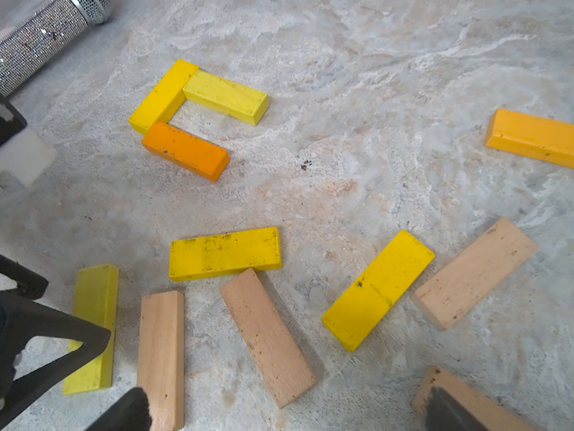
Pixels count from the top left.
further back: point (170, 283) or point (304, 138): point (304, 138)
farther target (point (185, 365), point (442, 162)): point (442, 162)
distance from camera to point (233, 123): 13 inches
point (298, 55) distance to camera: 14 inches
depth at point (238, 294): 9 inches
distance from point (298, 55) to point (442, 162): 8 inches
